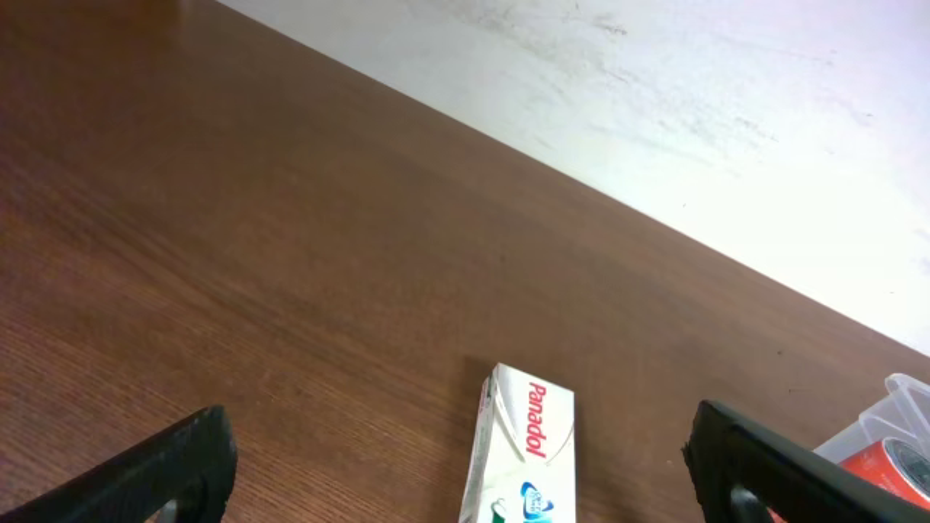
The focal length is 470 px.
Query: quick check: the box at pixel (520, 469) left or right of the tool tip
(A) left
(B) right
Result: B
Query: Moving forward 19 cm along where it's aimed, does the hand stay short of the box at pixel (520, 469)?
(A) Yes
(B) No
Result: B
Query: In the wrist cam, what up/down offset separates the end effector's pointing axis from the box at pixel (520, 469)?
(A) up: 12.3 cm
(B) down: 12.3 cm
Result: B
